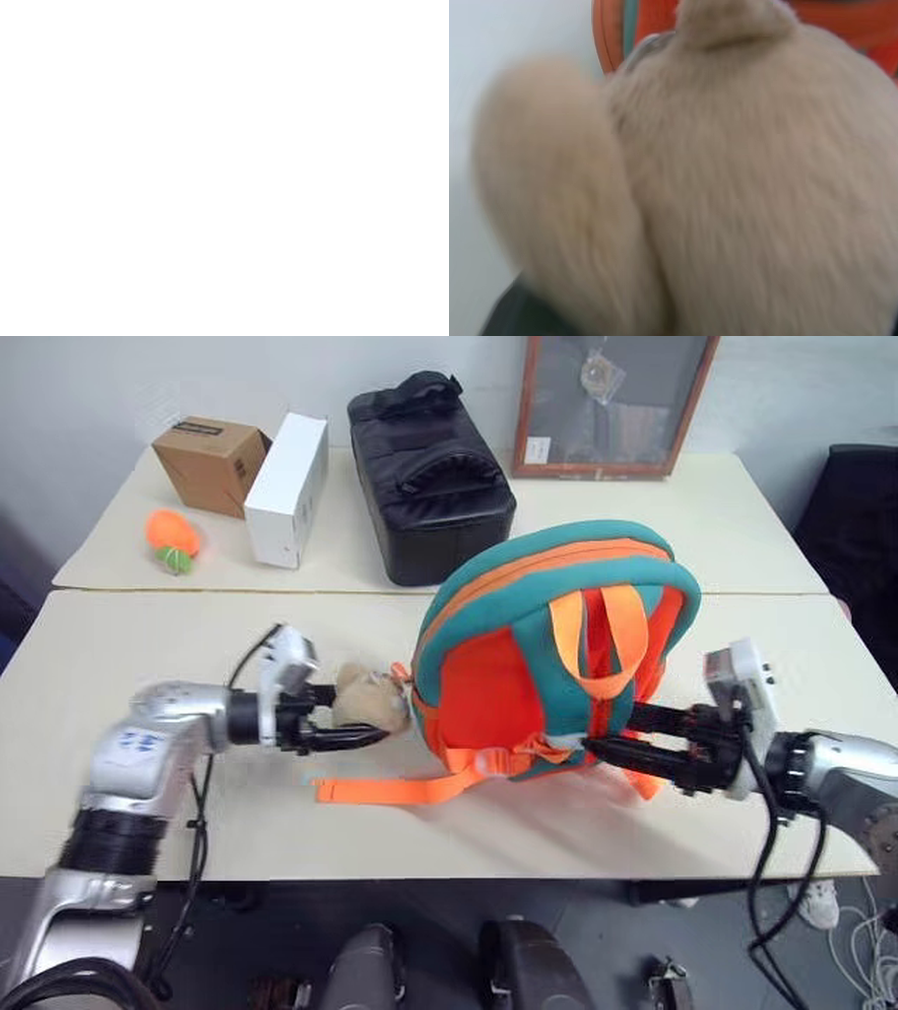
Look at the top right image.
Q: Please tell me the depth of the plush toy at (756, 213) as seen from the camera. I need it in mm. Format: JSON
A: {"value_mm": 56}
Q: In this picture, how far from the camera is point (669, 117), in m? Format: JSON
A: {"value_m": 0.064}
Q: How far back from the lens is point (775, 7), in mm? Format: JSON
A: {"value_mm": 63}
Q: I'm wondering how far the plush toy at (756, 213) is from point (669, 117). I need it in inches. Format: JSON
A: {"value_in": 0.8}
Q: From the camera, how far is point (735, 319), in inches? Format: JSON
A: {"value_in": 2.2}
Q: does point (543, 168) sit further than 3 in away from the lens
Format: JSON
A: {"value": false}
